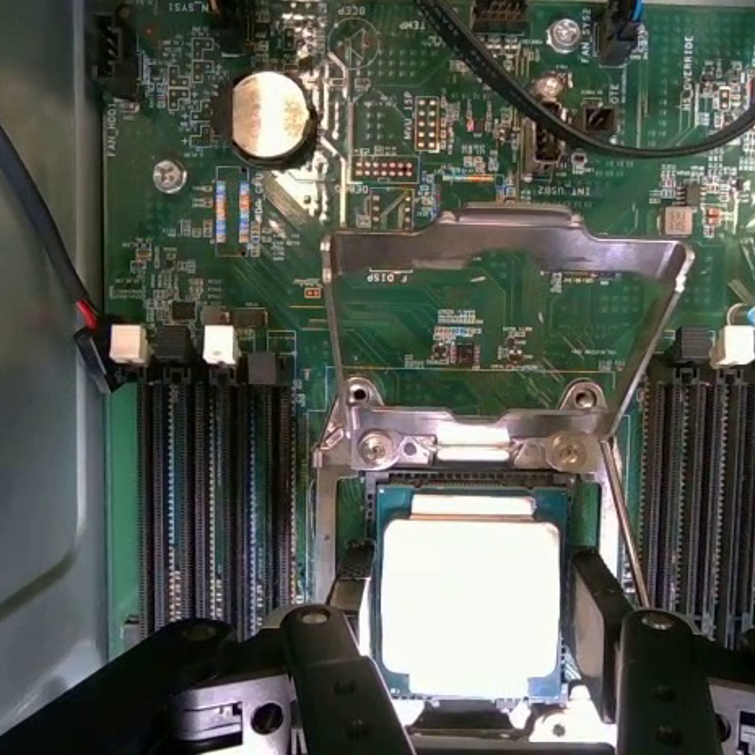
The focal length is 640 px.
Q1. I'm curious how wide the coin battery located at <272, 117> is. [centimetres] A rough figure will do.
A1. 2 cm

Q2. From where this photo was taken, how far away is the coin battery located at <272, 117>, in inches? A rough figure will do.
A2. 6 in

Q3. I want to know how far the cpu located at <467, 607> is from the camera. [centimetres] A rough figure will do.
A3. 15 cm

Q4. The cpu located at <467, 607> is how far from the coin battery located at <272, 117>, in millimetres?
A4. 125 mm

